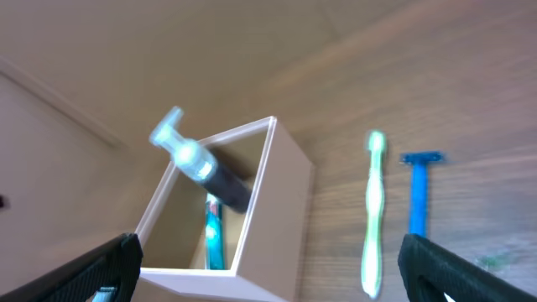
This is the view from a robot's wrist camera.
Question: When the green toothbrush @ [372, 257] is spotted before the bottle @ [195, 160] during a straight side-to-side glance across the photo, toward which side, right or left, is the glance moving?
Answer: Left.

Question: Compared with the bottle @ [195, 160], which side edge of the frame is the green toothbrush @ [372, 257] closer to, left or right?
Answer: Right.

